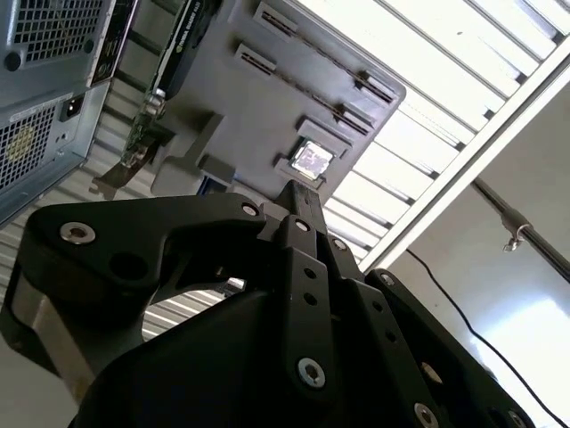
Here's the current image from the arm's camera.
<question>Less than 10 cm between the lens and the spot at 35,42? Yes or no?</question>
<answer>No</answer>
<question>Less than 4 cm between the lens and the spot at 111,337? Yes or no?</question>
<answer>No</answer>
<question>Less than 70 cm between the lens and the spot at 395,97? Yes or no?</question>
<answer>Yes</answer>
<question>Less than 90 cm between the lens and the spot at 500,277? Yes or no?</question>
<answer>No</answer>
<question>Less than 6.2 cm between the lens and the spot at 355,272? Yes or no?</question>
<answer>No</answer>
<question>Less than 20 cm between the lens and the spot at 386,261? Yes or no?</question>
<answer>No</answer>
